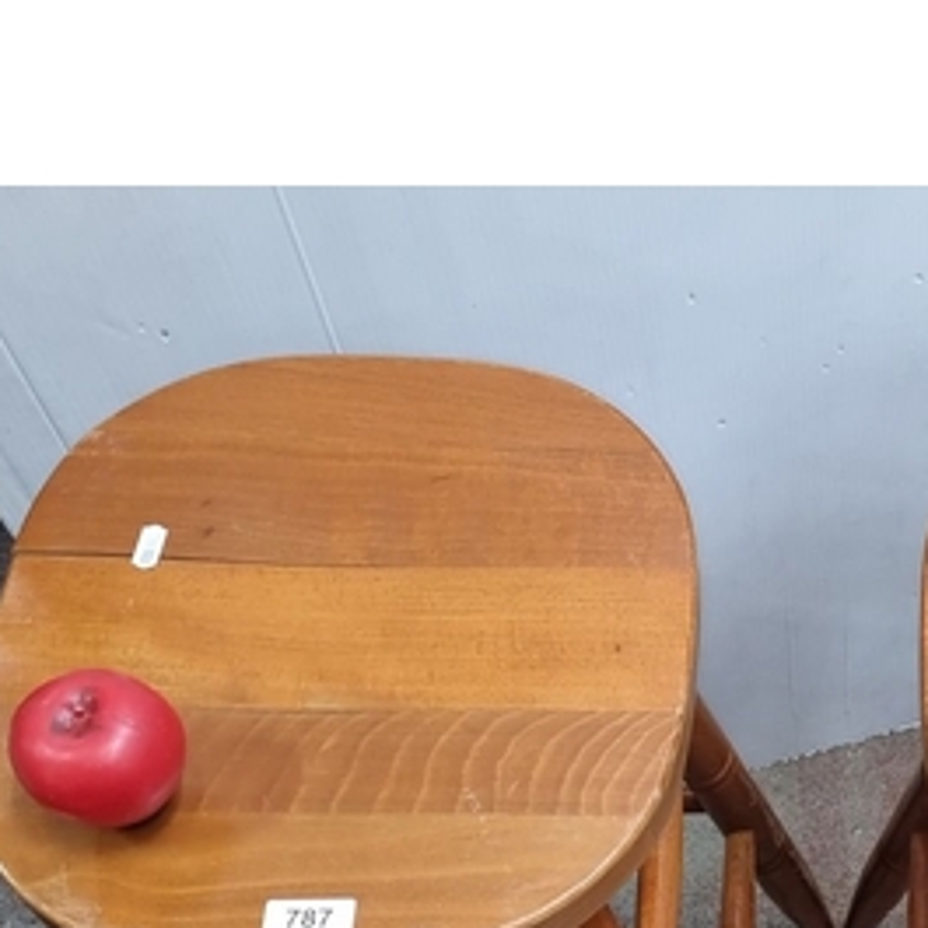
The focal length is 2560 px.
Tell me the distance from the camera to the surface at (572, 562). Use meters. Roughly is fine. Number only. 1.3
How far are the red apple ornament @ (96, 747) and the surface at (138, 288) from each other in meters? Roughly is fine. Number only. 0.4
So how far away from us is the red apple ornament in this picture in meters? Roughly is fine. Number only. 1.1
i need the depth for the surface at (761, 446)
Use meters. Roughly is fine. Number only. 1.7
How far away does the surface at (330, 442) sit from the point where this was shot in meters? Roughly is fine. Number only. 1.3
Taking depth into account, what's the distance between the surface at (761, 446) and the surface at (572, 562) in meters? Roughly is fine. Number only. 0.4
